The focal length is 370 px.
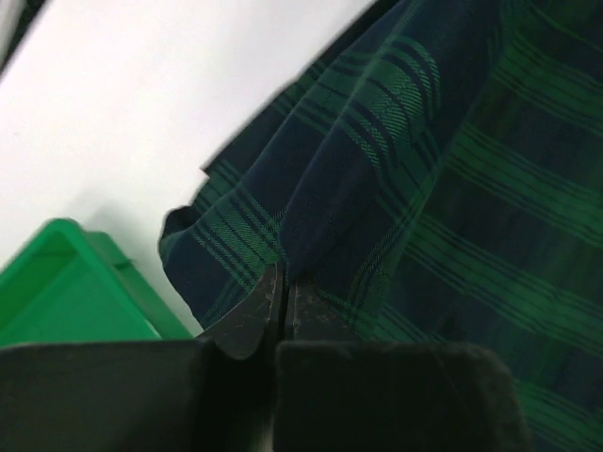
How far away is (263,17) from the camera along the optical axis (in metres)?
0.340

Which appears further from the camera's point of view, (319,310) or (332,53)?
(332,53)

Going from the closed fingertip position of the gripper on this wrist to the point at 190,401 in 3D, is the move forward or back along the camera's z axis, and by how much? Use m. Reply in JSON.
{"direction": "back", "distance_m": 0.115}

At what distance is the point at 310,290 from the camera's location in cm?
11.1

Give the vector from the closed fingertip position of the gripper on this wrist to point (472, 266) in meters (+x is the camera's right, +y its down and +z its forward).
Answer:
(0.129, 0.010, 0.118)

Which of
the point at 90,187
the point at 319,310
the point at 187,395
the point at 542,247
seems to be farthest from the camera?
the point at 90,187

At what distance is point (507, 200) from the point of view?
0.267 m

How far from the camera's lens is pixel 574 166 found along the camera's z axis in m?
0.263

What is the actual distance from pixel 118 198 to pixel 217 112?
13.5 centimetres

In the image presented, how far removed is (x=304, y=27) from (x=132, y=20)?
6.86 inches

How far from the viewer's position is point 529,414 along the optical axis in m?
0.258

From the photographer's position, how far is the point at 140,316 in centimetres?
30.3

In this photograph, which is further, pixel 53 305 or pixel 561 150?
pixel 53 305

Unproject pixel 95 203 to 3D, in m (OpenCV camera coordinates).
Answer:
(-0.215, -0.028, 0.378)

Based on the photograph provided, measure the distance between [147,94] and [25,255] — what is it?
0.185m

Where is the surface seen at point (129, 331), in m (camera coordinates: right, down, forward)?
(-0.180, 0.104, 0.378)

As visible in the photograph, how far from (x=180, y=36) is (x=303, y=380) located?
1.307 ft

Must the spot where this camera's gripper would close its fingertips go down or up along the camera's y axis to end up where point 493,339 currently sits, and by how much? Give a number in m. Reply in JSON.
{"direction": "down", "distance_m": 0.061}

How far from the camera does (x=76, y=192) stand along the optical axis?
0.381 meters

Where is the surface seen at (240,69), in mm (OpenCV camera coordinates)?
(-60, -153, 346)

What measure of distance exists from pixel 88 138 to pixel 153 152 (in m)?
0.075

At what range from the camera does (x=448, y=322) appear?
26.7 cm

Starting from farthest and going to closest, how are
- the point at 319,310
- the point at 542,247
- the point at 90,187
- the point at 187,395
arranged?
the point at 90,187, the point at 542,247, the point at 319,310, the point at 187,395

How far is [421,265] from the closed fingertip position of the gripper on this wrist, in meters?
0.152

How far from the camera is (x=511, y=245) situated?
0.870 ft

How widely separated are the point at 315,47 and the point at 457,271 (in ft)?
0.758
